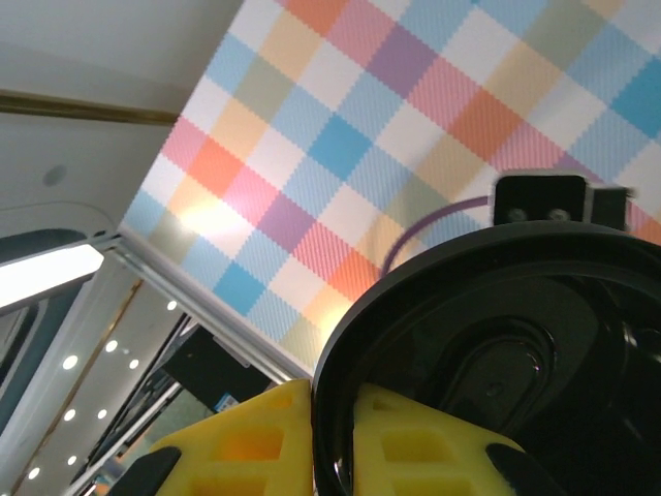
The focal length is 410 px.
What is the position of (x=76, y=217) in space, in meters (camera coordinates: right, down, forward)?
(-1.670, -0.214, 2.705)

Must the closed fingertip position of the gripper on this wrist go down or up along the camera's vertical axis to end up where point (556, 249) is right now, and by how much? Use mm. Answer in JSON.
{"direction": "up", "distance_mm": 35}

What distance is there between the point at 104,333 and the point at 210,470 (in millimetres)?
5126

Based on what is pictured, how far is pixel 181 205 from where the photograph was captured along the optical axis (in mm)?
820

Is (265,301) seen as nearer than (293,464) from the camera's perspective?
No

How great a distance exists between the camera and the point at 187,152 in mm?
791

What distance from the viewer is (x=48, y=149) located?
2.051 m

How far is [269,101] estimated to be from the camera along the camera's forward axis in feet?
2.419

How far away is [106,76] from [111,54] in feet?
0.435

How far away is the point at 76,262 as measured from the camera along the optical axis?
69.9cm

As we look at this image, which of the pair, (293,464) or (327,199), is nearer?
(293,464)

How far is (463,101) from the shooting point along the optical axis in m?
0.673

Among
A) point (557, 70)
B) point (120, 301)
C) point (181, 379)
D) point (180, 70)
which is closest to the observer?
point (557, 70)

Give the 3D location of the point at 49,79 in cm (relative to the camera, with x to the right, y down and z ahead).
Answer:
(-122.1, -75.2, 177.4)

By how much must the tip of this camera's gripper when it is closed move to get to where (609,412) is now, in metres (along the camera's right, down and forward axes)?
(0.070, 0.006, 0.008)

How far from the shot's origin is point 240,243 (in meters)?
0.813

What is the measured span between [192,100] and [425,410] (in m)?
0.804

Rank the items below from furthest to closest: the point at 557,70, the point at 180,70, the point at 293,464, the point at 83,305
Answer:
the point at 83,305 → the point at 180,70 → the point at 557,70 → the point at 293,464

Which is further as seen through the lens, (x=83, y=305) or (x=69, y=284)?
(x=83, y=305)

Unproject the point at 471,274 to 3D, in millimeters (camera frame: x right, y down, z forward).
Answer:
(28, 5, 77)

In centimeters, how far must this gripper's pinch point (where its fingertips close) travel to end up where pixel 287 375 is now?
79.4

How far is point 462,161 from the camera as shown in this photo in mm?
695

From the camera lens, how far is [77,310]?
3611 mm

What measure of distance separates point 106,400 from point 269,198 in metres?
5.062

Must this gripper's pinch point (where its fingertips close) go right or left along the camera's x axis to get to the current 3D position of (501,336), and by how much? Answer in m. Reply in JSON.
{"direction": "right", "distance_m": 0.042}

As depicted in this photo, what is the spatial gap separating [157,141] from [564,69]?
9.220ft

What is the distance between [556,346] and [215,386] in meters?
0.963
